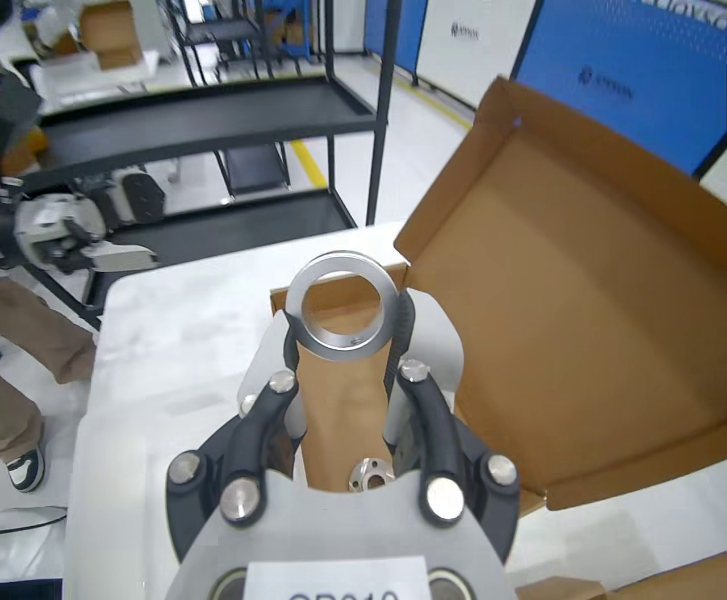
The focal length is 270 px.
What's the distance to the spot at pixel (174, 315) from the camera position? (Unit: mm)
Around 400 mm.
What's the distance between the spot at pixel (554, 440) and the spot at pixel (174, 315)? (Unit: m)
Close to 0.488 m.
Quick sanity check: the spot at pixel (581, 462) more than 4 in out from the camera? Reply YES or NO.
YES
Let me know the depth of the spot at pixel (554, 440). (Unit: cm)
The spot at pixel (554, 440) sits about 23.0 cm away.
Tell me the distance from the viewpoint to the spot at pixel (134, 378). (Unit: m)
Depth: 0.341 m.
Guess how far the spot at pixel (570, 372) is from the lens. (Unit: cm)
It's roughly 22.4 cm from the lens.
